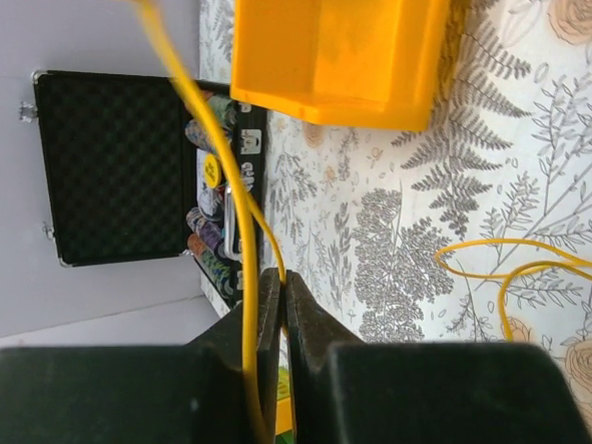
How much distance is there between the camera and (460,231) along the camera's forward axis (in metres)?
0.252

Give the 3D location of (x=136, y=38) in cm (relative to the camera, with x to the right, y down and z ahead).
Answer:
(-24.5, -28.2, 59.9)

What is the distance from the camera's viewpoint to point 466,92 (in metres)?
0.239

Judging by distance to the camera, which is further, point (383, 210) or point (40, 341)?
point (40, 341)

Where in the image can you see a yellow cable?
[187, 96]

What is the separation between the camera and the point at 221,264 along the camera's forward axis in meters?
0.557

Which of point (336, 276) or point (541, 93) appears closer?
point (541, 93)

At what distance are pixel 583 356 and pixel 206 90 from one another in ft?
1.660

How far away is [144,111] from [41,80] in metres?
0.138

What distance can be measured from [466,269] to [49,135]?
1.871ft

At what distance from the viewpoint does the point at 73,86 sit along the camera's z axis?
545 millimetres

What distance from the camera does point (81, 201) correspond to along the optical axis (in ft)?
1.972

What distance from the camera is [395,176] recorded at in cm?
29.7

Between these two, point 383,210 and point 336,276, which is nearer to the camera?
point 383,210

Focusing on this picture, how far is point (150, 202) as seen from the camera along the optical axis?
25.71 inches

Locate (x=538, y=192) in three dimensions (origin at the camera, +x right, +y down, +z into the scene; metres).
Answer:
(0.128, -0.015, 0.208)

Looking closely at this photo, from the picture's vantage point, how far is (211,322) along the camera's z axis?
75.6 cm

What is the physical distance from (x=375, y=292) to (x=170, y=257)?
470 millimetres
